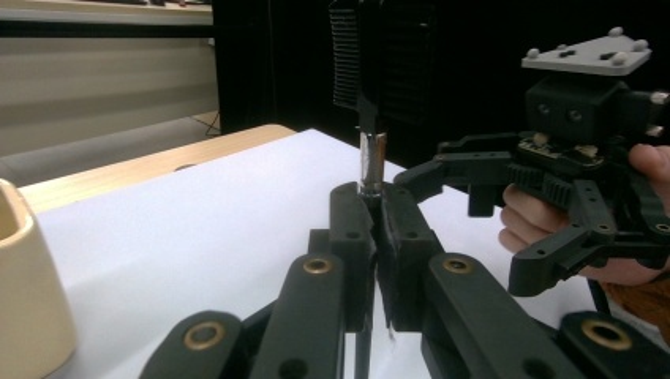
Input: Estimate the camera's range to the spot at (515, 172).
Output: about 0.222 m
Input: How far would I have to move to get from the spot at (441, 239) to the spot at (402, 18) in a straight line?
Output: about 0.369 m
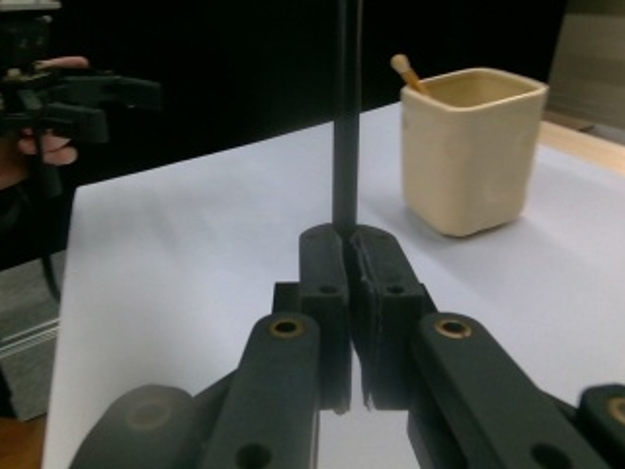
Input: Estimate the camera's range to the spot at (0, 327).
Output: about 1.451 m
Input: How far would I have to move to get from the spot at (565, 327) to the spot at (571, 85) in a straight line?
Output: about 1.502 m
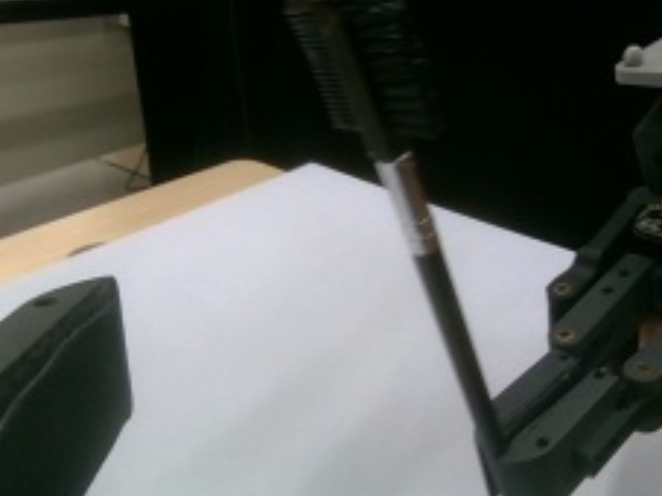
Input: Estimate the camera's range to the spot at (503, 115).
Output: about 1.063 m
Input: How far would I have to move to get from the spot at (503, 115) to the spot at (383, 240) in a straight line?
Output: about 0.629 m
